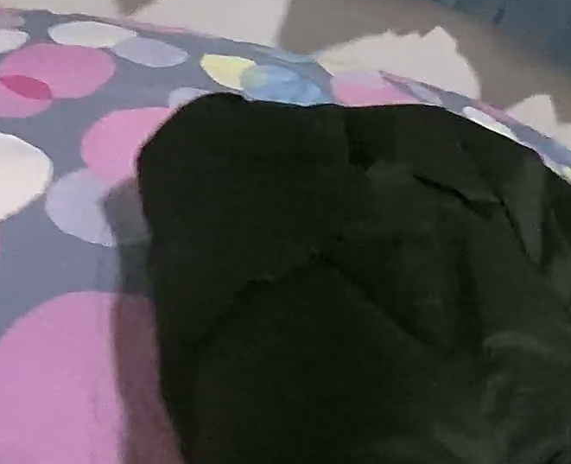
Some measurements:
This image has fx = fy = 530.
In camera coordinates, point column 539, row 147 has a depth of 810 mm.
Point column 320, row 266 lies at roughly 161 mm from the camera.
The estimated depth of point column 326, row 239 from the camera is 170 mm.
